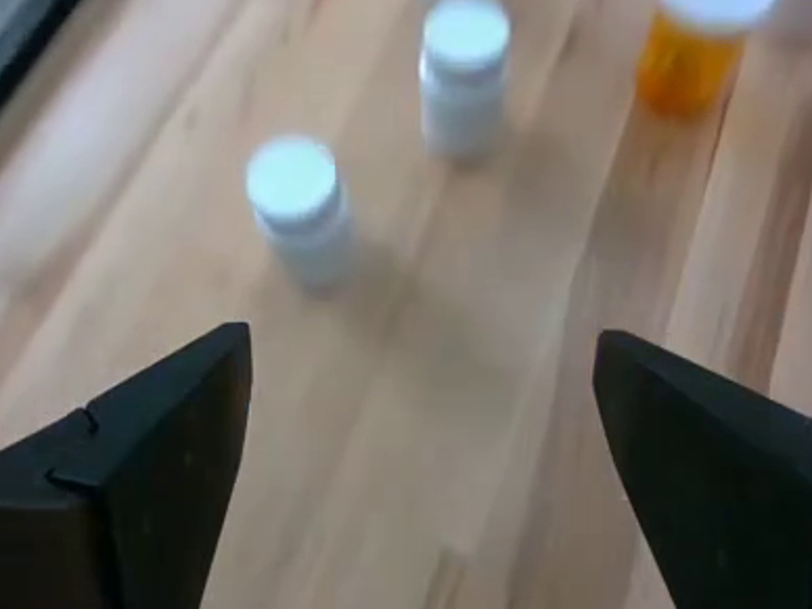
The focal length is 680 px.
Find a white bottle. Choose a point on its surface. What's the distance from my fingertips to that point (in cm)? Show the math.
Where the fingertips would meet: pixel (435, 366), depth ~ 11.0 cm
White bottle: pixel (467, 30), depth ~ 27.8 cm
Ahead = object depth - fingertip depth = 27.8 - 11.0 = 16.8 cm
Right of the fingertips ~ 2.9 cm
Down from the fingertips ~ -10.8 cm
Total distance = sqrt(ahead**2 + right**2 + down**2) = sqrt(16.8**2 + 2.9**2 + (-10.8)**2) = 20.2 cm
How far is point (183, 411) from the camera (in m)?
0.076
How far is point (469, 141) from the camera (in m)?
0.321
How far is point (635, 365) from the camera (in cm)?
9.3
